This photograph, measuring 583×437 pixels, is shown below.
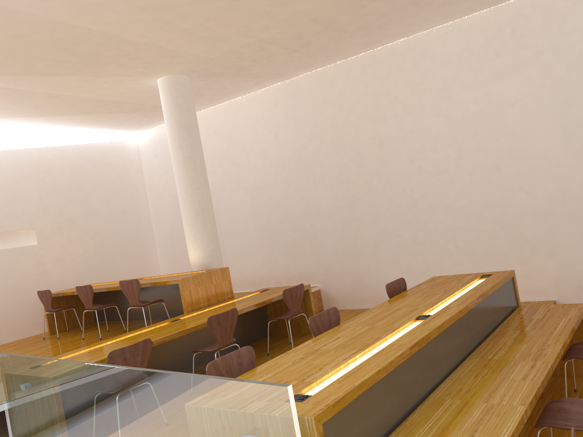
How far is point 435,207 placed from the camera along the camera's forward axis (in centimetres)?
635

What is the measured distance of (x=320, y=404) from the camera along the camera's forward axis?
83.0 inches

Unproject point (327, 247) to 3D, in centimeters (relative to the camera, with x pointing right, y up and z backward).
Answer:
(52, -43, -739)

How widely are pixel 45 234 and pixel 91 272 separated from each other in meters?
1.01

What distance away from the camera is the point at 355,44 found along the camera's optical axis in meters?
6.37

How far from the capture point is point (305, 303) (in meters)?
6.10

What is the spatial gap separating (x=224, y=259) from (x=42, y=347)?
3.18 meters

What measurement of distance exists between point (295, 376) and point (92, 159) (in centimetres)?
759

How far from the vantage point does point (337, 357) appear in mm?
2751

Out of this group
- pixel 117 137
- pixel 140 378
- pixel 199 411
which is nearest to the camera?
pixel 199 411

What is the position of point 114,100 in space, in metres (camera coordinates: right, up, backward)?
(-2.57, 1.71, -7.35)

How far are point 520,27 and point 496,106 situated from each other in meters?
0.88

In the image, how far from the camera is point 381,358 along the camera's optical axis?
259 cm

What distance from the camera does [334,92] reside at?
705cm

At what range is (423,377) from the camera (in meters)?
2.81

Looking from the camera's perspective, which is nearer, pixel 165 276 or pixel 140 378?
pixel 140 378

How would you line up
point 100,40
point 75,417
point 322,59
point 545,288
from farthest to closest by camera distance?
point 322,59, point 545,288, point 100,40, point 75,417

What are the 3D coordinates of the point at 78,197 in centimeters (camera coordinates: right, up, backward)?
(-366, 37, -867)

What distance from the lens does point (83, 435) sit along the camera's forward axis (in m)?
3.12

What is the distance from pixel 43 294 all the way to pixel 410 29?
6.00m

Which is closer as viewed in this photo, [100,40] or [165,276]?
[100,40]

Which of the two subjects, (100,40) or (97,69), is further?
(97,69)

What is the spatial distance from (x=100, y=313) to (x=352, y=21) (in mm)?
5665
